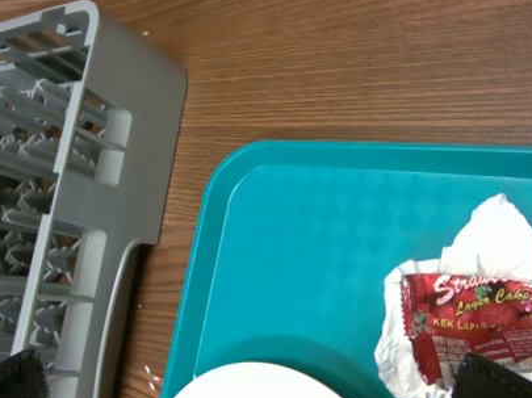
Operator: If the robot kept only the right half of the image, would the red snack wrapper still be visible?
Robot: yes
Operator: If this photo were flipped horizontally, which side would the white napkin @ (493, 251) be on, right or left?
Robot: left
